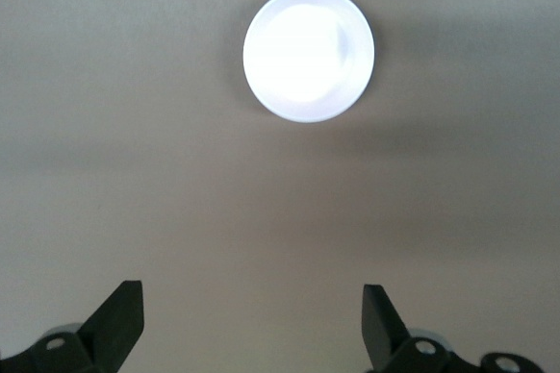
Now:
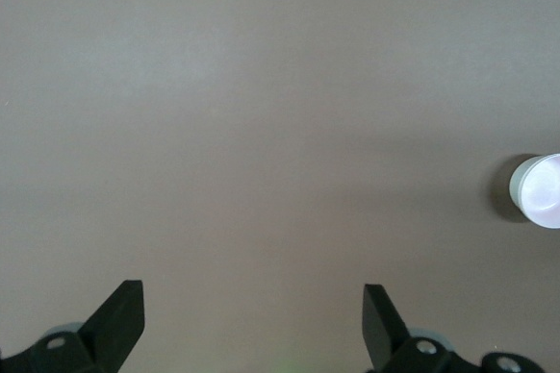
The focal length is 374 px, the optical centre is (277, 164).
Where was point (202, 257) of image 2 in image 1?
[239, 296]
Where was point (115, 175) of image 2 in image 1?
[110, 199]
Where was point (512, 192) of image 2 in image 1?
out of view
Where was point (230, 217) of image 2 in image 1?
[276, 249]
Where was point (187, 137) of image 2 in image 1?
[208, 145]
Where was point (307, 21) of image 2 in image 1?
out of view
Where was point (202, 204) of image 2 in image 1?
[236, 233]
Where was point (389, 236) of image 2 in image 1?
[496, 265]
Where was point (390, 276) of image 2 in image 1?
[491, 312]
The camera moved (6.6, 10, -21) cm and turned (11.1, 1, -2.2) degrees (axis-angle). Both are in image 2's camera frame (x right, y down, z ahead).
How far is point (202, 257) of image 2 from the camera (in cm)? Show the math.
In image 1: (239, 296)
Lens distortion: small
Without the rotation = (239, 296) rotated by (-11.1, -1, 2.2) degrees = (221, 383)
Shift in y = 383 - 257 = 126 px
Pixels from centre = 383 - 164 = 219 px
Depth = (focal length × move down - pixels from centre × move ahead) / shift = (374 × 10 - 219 × (-21)) / 126 = (3740 - (-4599)) / 126 = 8339 / 126 = 66.2 cm
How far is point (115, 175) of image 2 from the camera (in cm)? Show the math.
In image 1: (110, 199)
Lens distortion: small
Without the rotation = (110, 199) rotated by (-11.1, -1, 2.2) degrees = (93, 268)
Shift in y = 268 - 175 = 93 px
Pixels from centre = 268 - 164 = 104 px
Depth = (focal length × move down - pixels from centre × move ahead) / shift = (374 × 10 - 104 × (-21)) / 93 = (3740 - (-2184)) / 93 = 5924 / 93 = 63.7 cm
